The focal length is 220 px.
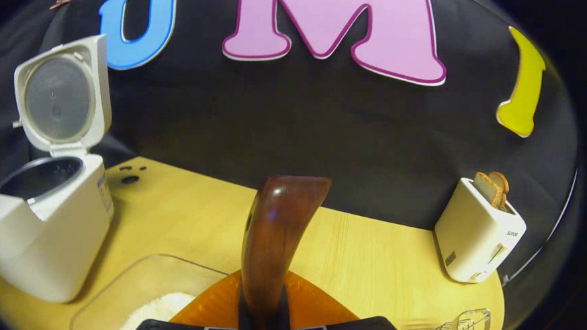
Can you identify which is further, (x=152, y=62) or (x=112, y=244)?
(x=152, y=62)

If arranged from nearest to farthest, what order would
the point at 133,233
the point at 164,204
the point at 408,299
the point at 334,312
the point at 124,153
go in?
the point at 334,312 < the point at 408,299 < the point at 133,233 < the point at 164,204 < the point at 124,153

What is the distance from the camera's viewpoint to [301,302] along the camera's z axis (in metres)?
0.09

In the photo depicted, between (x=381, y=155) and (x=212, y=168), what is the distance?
1.240 ft

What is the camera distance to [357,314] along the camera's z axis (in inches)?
8.69

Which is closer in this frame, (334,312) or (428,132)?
(334,312)

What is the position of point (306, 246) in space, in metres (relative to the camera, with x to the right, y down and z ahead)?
(0.027, 0.161, 0.354)

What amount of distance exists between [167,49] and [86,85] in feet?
0.60

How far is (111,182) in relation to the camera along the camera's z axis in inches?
17.19

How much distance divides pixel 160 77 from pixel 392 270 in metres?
0.61

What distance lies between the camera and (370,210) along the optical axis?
446mm

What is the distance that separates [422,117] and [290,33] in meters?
0.26

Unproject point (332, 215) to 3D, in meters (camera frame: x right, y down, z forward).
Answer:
(0.088, 0.123, 0.454)

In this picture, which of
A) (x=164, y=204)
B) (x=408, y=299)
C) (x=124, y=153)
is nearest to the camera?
(x=408, y=299)

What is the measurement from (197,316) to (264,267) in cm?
4.4

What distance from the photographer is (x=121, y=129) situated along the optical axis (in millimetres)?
477

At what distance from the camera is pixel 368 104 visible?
0.32 m

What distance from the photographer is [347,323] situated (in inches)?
2.52

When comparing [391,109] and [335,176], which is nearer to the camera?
[391,109]

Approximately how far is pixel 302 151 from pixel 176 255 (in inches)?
11.99

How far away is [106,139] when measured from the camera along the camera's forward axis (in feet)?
1.69

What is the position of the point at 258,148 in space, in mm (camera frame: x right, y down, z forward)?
(-69, -37, 421)

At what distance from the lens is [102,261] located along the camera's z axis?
0.21 metres
